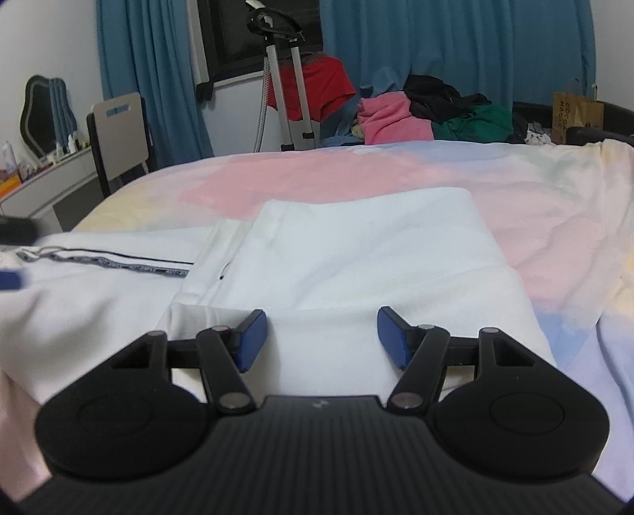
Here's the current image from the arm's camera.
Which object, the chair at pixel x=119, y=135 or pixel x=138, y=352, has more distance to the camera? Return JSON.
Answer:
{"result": "chair at pixel x=119, y=135"}
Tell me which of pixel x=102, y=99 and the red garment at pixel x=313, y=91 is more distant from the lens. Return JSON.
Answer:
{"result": "pixel x=102, y=99"}
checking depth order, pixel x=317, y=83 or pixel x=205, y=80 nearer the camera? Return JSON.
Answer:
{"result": "pixel x=317, y=83"}
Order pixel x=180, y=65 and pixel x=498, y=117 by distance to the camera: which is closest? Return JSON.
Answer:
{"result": "pixel x=498, y=117"}
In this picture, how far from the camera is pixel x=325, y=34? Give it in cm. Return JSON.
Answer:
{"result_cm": 115.4}
